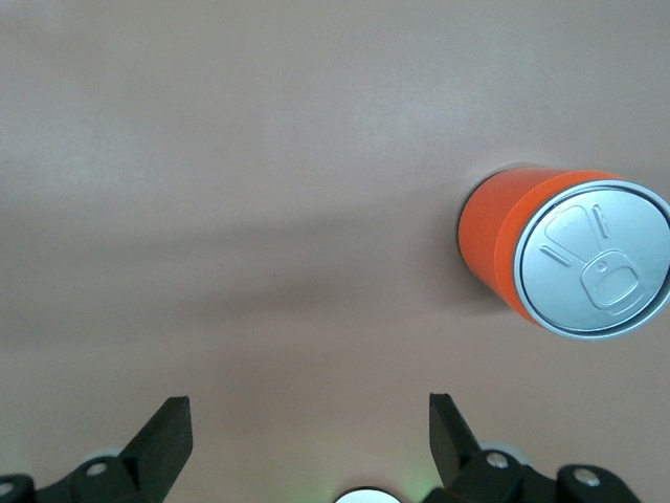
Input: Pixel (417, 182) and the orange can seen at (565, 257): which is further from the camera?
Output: pixel (417, 182)
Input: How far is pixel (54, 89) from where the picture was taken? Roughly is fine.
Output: about 59 cm
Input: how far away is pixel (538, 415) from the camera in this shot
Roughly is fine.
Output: about 67 cm
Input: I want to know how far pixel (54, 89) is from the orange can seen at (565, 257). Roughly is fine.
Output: about 71 cm
